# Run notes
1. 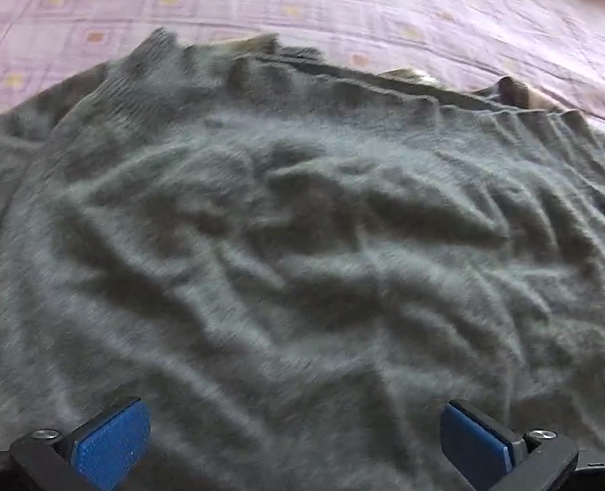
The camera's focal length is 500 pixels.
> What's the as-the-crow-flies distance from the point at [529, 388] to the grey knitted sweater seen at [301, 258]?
4.6 inches.
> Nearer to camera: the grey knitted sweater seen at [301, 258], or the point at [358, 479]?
The point at [358, 479].
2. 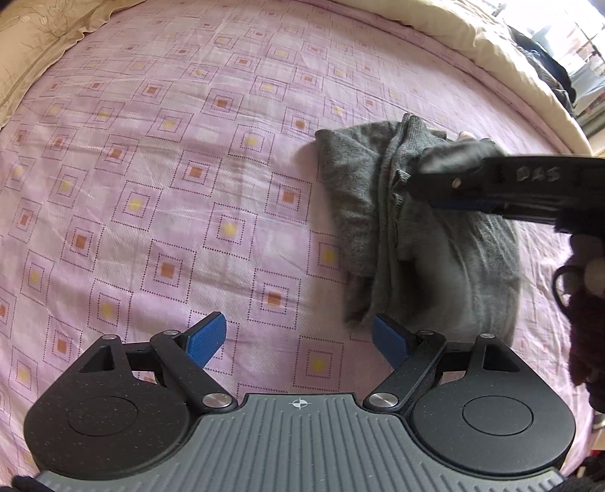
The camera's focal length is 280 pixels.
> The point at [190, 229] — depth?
8.2 inches.
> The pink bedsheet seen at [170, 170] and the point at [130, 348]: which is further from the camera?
The pink bedsheet seen at [170, 170].
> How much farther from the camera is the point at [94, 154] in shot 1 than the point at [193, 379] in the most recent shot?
5.8 inches.
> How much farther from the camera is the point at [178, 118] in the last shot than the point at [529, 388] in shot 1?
1.4 inches.
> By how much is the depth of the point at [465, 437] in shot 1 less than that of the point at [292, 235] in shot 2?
4.5 inches.
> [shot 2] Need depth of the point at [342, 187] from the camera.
9.5 inches.
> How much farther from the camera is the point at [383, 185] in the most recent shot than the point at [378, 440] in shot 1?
2.3 inches.
